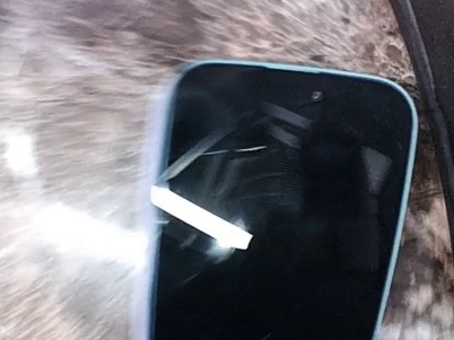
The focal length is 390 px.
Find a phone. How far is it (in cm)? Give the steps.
Pixel: (276, 276)
Endpoints: (144, 263), (388, 298)
Span in pixels = sqrt((388 - 144)^2 + (298 - 263)^2) = 246 px
Actual span ≈ 7.4 cm
Depth = focal length * actual span / span in pixels = 390 * 7.4 / 246 = 11.7 cm
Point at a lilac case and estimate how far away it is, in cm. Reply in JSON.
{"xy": [149, 289], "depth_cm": 11.7}
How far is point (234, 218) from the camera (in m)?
0.110
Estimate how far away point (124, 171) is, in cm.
12.9
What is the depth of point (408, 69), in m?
0.115
